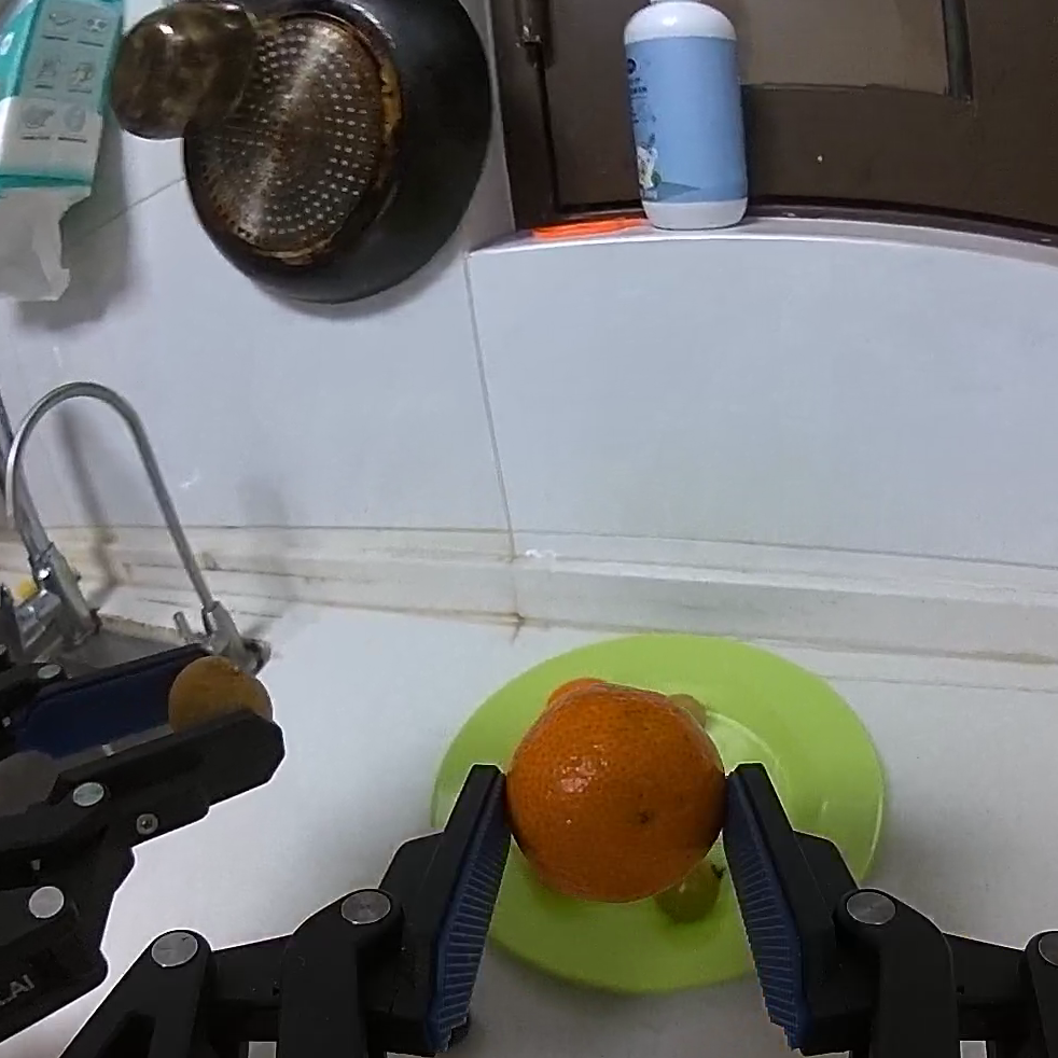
The physical width of the orange @ (615, 783) comes out to 38 mm.
Measured point to point, the faucet @ (220, 637) and the orange @ (615, 783) are 441 mm apart.
Out of the faucet @ (220, 637) and the green plate, closest to the camera is the green plate.
